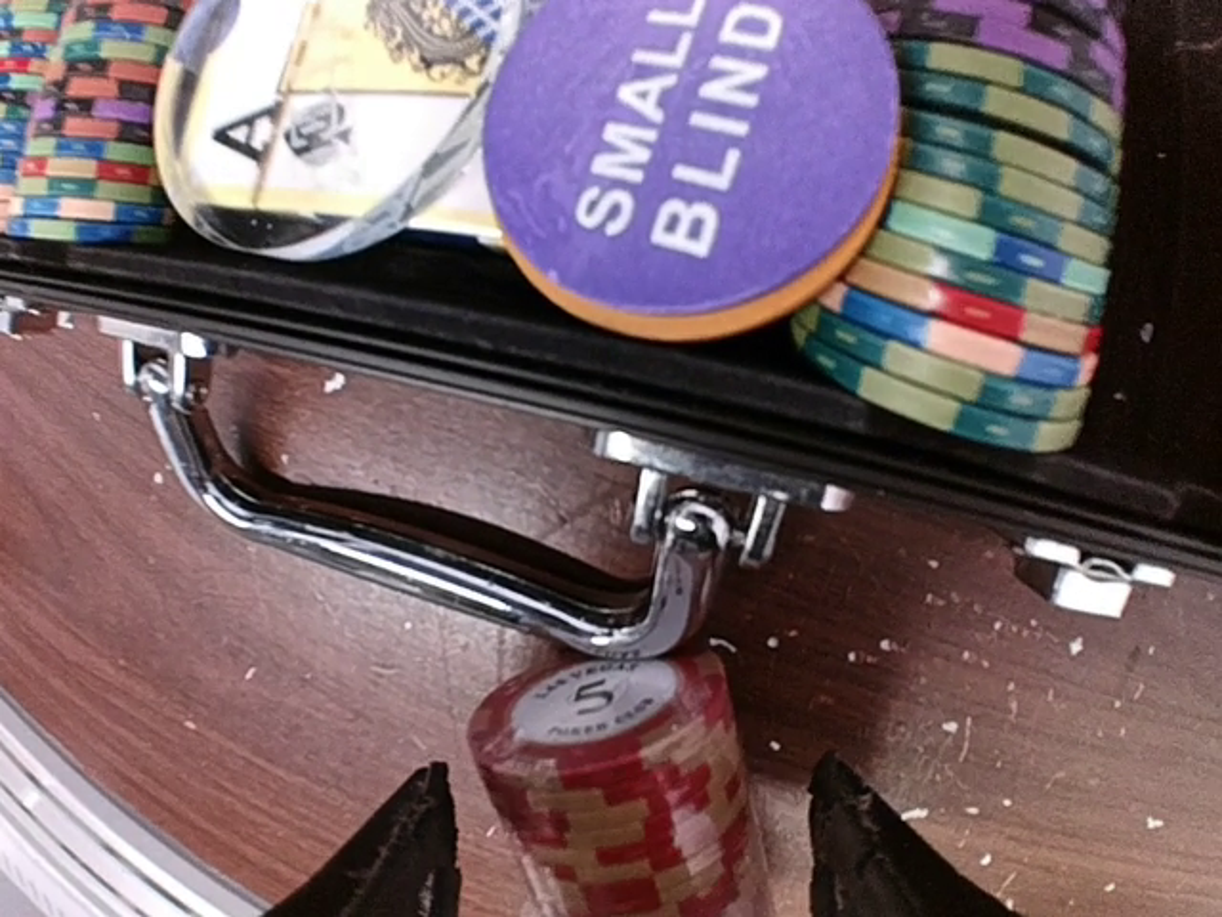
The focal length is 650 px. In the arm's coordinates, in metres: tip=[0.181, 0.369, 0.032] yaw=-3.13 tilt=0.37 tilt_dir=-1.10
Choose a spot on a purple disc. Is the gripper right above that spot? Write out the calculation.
Purple disc: at (690, 151)
Where the gripper would land: (631, 801)
Gap right in the image ≈ 0.011 m
Gap up in the image ≈ 0.087 m
Image right, in the arm's axes = (cos(yaw), sin(yaw)) = (cos(-3.13), sin(-3.13)) = (-1.000, -0.012)
Image up, in the arm's axes = (-sin(yaw), cos(yaw)) = (0.012, -1.000)
Move = gap right * image right + gap up * image up = 0.011 * (-1.000, -0.012) + 0.087 * (0.012, -1.000) = (-0.010, -0.087) m
Target = tip + move = (0.181, 0.369) + (-0.010, -0.087) = (0.171, 0.282) m
Length of the move = sqrt((-0.010)^2 + (-0.087)^2) = 0.088 m
Lined up (within 0.02 m)? 0.088 >= 0.02, so no
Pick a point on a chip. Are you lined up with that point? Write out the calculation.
Chip: at (974, 386)
Where the gripper would land: (631, 801)
Gap right in the image ≈ 0.040 m
Gap up in the image ≈ 0.064 m
Image right, in the arm's axes = (cos(yaw), sin(yaw)) = (cos(-3.13), sin(-3.13)) = (-1.000, -0.012)
Image up, in the arm's axes = (-sin(yaw), cos(yaw)) = (0.012, -1.000)
Move = gap right * image right + gap up * image up = 0.040 * (-1.000, -0.012) + 0.064 * (0.012, -1.000) = (-0.039, -0.064) m
Target = tip + move = (0.181, 0.369) + (-0.039, -0.064) = (0.142, 0.305) m
Length of the move = sqrt((-0.039)^2 + (-0.064)^2) = 0.075 m
Lined up (within 0.02 m)? 0.075 >= 0.02, so no
